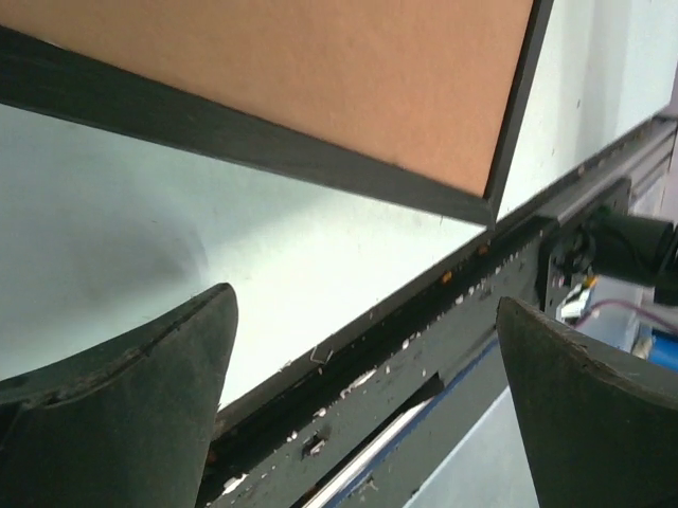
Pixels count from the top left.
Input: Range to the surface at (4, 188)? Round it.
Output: about 11 centimeters
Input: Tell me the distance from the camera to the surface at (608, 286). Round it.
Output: about 50 centimeters
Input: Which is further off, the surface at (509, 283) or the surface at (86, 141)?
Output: the surface at (509, 283)
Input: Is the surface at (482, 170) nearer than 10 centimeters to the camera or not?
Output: nope
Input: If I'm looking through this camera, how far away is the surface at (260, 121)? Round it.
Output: about 15 centimeters
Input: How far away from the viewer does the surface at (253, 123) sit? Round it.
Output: about 15 centimeters
